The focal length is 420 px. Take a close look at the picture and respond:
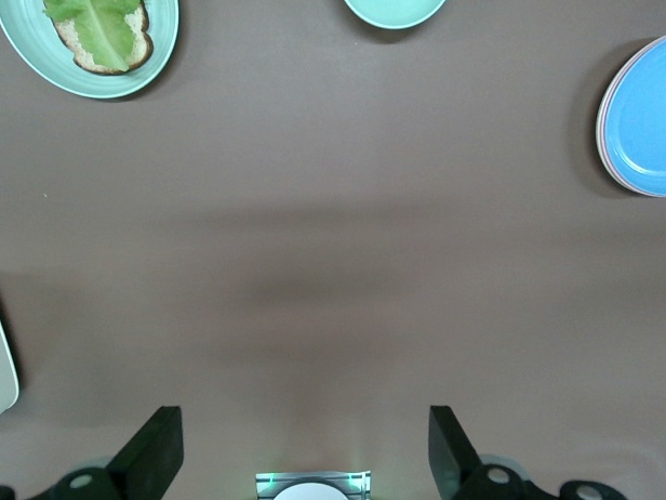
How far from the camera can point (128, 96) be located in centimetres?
51.9

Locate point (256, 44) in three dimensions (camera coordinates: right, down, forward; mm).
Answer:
(-92, -247, 507)

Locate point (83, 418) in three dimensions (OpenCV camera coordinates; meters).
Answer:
(-0.395, 0.267, 0.655)

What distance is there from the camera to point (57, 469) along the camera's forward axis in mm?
683

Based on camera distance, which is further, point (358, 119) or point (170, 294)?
point (170, 294)

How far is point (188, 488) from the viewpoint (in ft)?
2.305

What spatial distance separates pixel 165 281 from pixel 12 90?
0.974 ft

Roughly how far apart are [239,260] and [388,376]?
0.289m

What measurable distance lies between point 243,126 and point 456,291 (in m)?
0.373

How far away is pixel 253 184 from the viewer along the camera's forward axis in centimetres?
55.4

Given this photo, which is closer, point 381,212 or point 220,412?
point 381,212

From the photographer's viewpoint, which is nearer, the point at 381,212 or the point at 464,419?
the point at 381,212

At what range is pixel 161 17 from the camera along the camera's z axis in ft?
1.603

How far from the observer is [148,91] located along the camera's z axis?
1.699ft

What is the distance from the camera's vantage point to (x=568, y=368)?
65.3cm

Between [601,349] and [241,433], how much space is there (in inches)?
23.03

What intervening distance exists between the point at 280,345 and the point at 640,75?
23.19 inches

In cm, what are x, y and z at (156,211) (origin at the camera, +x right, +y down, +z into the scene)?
(-23.7, -5.1, 56.1)

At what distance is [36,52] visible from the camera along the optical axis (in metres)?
0.490

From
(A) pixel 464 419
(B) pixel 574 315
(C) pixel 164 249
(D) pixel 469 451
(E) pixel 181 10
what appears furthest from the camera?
(A) pixel 464 419

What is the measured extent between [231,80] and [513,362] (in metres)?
0.572

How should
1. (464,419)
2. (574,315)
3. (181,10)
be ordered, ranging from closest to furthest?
(181,10) → (574,315) → (464,419)

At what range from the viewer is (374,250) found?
1.922 ft
